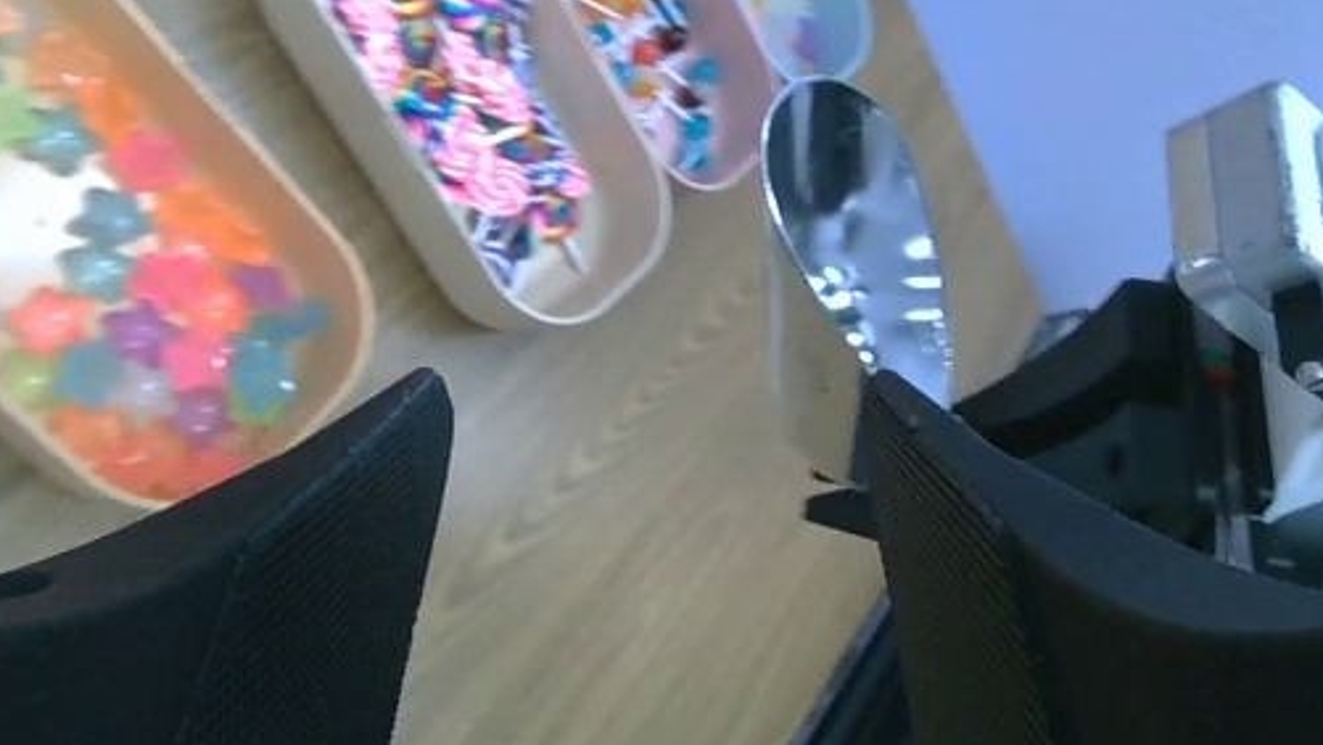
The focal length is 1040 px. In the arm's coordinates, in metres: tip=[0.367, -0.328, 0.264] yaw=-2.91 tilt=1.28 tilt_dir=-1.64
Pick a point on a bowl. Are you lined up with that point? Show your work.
Bowl: at (72, 239)
Spot straight below the gripper: (140, 475)
Offset right in the picture ≈ -0.028 m
Offset up in the picture ≈ 0.069 m
Picture right, in the arm's axes = (cos(yaw), sin(yaw)) = (cos(-2.91), sin(-2.91)) = (-0.973, -0.230)
Picture up, in the arm's axes = (-sin(yaw), cos(yaw)) = (0.230, -0.973)
Move = offset right × picture right + offset up × picture up = -0.028 × (-0.973, -0.230) + 0.069 × (0.230, -0.973) = (0.043, -0.061) m
New position = tip + move = (0.367, -0.328) + (0.043, -0.061) = (0.410, -0.389) m
Distance to move = √(0.043² + (-0.061)²) = 0.075 m
Lined up (within 0.02 m)? 0.075 ≥ 0.02, so no
